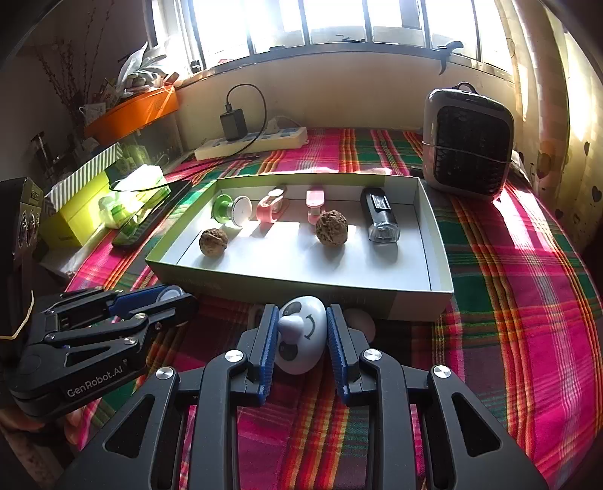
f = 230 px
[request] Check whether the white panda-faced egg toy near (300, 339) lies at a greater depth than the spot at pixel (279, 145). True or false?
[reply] false
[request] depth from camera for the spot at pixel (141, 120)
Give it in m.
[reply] approx. 0.366 m
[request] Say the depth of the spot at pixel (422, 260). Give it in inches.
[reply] approx. 6.9 in
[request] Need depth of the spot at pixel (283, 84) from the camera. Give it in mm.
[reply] approx. 437 mm
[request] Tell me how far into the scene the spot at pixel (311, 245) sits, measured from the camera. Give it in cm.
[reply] approx. 21.0 cm
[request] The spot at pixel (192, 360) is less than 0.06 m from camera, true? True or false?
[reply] false
